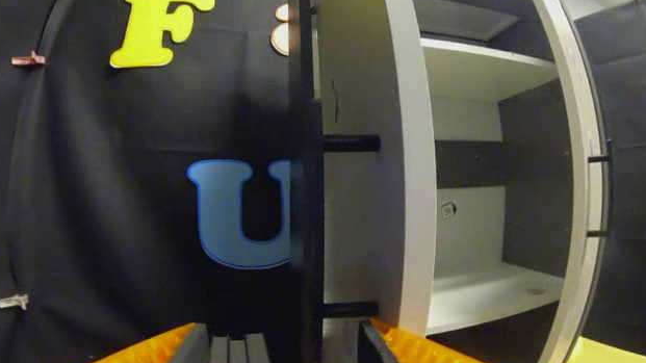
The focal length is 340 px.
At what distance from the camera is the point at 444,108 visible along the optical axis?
2.389 feet

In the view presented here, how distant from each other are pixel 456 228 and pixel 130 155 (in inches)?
31.65

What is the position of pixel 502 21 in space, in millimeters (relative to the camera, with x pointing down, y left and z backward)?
(-402, -426, -598)

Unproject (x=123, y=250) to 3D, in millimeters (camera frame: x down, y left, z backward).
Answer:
(196, 476, -684)

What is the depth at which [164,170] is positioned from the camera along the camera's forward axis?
74.4 centimetres

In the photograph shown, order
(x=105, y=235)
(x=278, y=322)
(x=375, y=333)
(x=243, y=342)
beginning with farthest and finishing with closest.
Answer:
(x=278, y=322) → (x=105, y=235) → (x=243, y=342) → (x=375, y=333)

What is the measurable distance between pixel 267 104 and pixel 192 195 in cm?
32.5

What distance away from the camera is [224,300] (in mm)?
782

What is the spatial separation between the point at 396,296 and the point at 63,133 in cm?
82.9

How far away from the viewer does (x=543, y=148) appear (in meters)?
0.60

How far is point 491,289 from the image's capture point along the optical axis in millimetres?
559

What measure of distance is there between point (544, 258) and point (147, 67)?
42.84 inches

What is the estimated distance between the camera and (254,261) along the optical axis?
806 millimetres

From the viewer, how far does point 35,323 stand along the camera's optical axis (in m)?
0.53

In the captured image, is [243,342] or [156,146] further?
[156,146]

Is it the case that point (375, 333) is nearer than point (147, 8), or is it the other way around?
point (375, 333)

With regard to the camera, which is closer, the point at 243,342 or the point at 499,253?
the point at 243,342

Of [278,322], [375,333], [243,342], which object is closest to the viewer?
[375,333]

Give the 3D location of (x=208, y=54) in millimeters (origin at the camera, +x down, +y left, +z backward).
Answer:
(-387, 299, -792)

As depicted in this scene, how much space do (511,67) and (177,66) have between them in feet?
2.56

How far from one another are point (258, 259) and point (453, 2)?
2.646ft

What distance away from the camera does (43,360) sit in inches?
19.69

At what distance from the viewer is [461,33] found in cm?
69.4
